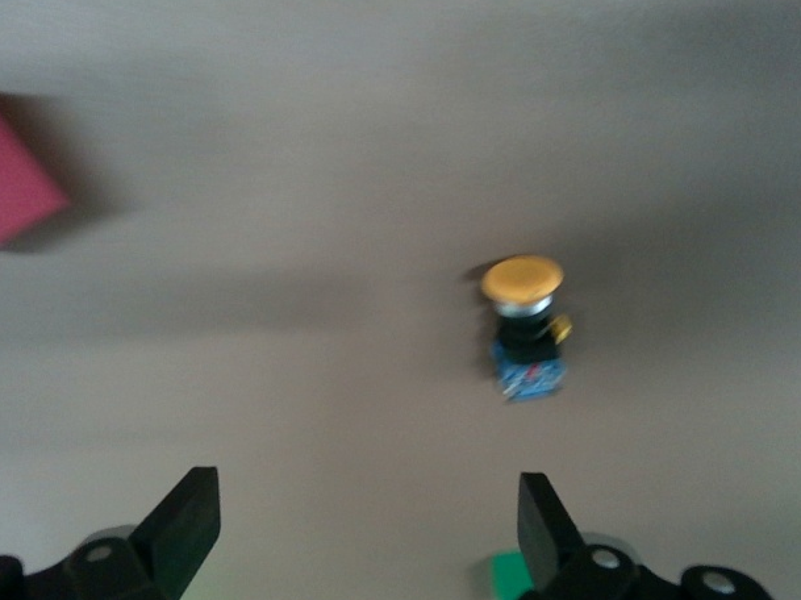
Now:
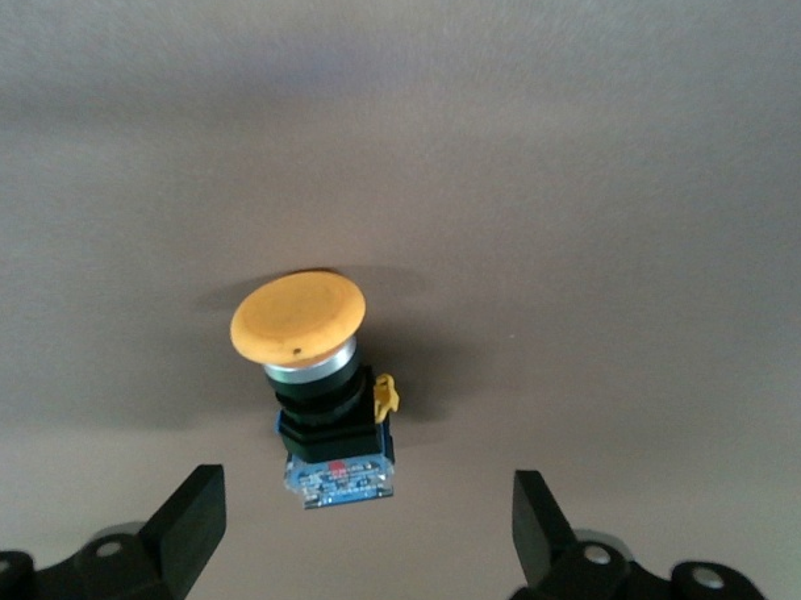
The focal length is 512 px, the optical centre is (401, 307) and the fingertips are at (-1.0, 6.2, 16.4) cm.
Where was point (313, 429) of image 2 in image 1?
[521, 345]
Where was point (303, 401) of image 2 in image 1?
[517, 329]
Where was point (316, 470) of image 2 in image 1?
[520, 373]
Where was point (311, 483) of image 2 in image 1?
[514, 383]
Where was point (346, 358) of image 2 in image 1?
[543, 304]
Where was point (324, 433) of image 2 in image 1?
[526, 348]
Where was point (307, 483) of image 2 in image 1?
[511, 383]
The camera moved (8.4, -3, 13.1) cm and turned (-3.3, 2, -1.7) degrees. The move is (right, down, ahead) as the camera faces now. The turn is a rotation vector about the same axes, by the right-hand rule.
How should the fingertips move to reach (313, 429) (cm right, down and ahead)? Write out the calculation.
Match in image 1: (521, 345)
Lens distortion: small
Corrected for the turn = (521, 345) rotated by (3.3, -2, 1.7) degrees = (501, 319)
Shift in x = 501 - 313 = 188 px
Pixels from centre = 501 - 401 = 100 px
Depth = (focal length * move right - pixels from centre * move ahead) / shift = (512 * 8.4 - 100 * 13.1) / 188 = (4300.8 - 1310) / 188 = 2990.8 / 188 = 15.9 cm
Right of the camera = (x - centre x) * depth / focal length = (313 - 401) * 15.9 / 512 = -2.7 cm
Down from the camera = (y - centre y) * depth / focal length = (429 - 307) * 15.9 / 512 = 3.8 cm
From the fingertips = (right, down, depth) - fingertips = (-2.7, 3.8, 15.9) - (-1.0, 6.2, 16.4) = (-1.7, -2.4, -0.5) cm
Would the fingertips close on that exact spot? no
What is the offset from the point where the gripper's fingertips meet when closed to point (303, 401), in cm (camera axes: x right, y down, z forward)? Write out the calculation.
Match in image 1: (517, 329)
Lens distortion: small
Corrected for the turn = (517, 329) rotated by (3.3, -2, 1.7) degrees = (498, 303)
Shift in x = 498 - 303 = 195 px
Pixels from centre = 498 - 401 = 97 px
Depth = (focal length * move right - pixels from centre * move ahead) / shift = (512 * 8.4 - 97 * 13.1) / 195 = (4300.8 - 1270.7) / 195 = 3030.1 / 195 = 15.5 cm
Right of the camera = (x - centre x) * depth / focal length = (303 - 401) * 15.5 / 512 = -3.0 cm
Down from the camera = (y - centre y) * depth / focal length = (401 - 307) * 15.5 / 512 = 2.8 cm
From the fingertips = (right, down, depth) - fingertips = (-3.0, 2.8, 15.5) - (-1.0, 6.2, 16.4) = (-2.0, -3.4, -0.9) cm
Would the fingertips close on that exact spot? no
